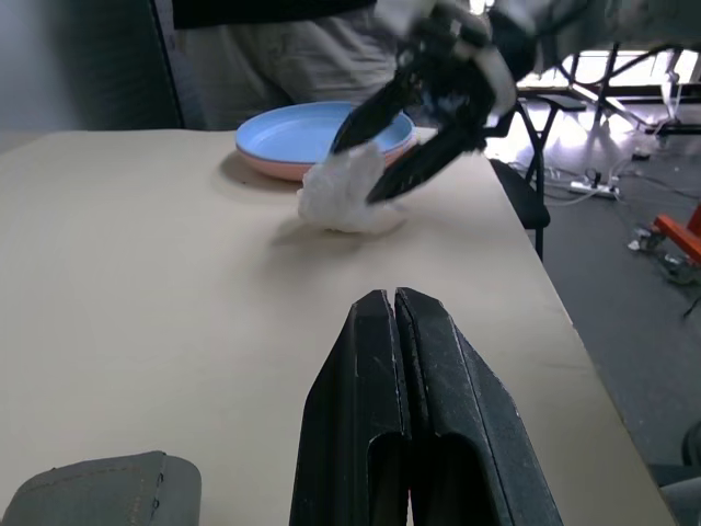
Range to the pink plate at [287, 167]?
Roughly 0.397 m.

Which is closest to the camera between the point at [259, 48] and the point at [443, 27]?
The point at [443, 27].

depth from camera for the point at [377, 105]
Roughly 0.294 m.

Which is nearest the camera out of the point at [574, 354] and the point at [525, 47]?
The point at [574, 354].

